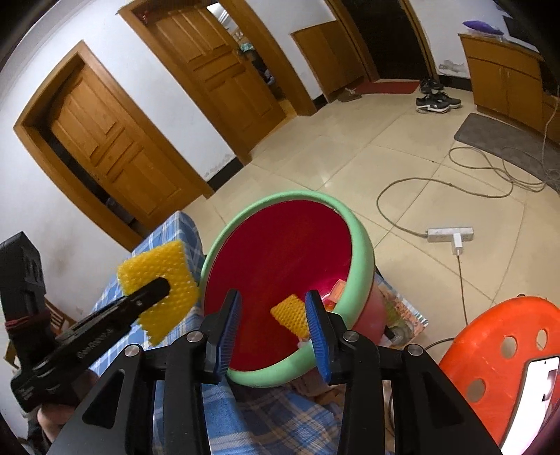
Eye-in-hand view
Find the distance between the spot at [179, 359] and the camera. roughly 6.0cm
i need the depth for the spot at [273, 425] roughly 16.7cm
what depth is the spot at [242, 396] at roughly 19.3cm
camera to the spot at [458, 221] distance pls roughly 60.0cm
